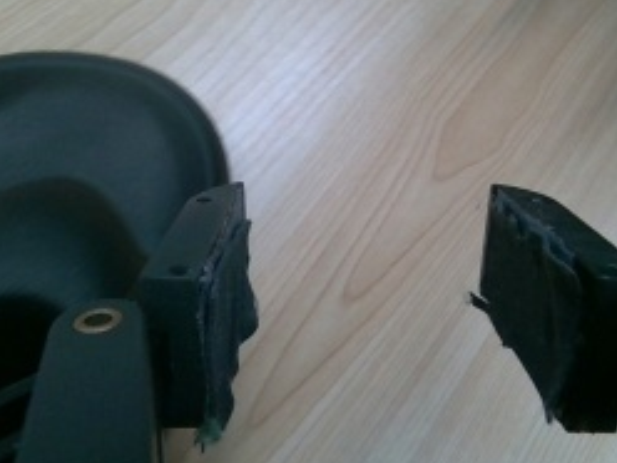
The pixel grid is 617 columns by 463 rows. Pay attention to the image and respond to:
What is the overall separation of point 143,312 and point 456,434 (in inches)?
5.36

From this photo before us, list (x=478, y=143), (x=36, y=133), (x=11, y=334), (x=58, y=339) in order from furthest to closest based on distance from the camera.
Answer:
(x=478, y=143)
(x=36, y=133)
(x=11, y=334)
(x=58, y=339)

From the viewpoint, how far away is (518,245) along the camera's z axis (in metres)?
0.093

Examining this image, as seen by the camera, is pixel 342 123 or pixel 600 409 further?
pixel 342 123

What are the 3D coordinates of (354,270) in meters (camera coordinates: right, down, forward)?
(0.016, 0.013, 0.184)

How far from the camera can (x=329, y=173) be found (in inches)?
7.59

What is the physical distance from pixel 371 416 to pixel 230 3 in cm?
15.7

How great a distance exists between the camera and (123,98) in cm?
16.5

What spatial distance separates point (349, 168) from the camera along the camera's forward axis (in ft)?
0.640

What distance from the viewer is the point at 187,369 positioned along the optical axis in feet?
0.247

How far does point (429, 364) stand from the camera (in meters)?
0.180

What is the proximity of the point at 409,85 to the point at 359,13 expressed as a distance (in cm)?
3.7

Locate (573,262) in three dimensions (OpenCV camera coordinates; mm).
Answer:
(38, 4, 77)

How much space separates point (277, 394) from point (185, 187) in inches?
2.71

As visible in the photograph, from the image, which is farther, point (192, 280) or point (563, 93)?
point (563, 93)

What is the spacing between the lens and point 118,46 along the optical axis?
0.189 meters

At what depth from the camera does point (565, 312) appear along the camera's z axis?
78 mm

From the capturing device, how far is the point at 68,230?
0.107 meters

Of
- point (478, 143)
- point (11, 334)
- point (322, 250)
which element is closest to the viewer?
point (11, 334)

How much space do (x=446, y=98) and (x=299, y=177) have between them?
7.1 cm

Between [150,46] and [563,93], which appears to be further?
[563,93]

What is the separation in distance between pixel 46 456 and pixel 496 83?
21.5cm

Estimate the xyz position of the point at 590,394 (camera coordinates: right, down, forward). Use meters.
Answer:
(0.040, 0.023, 0.077)
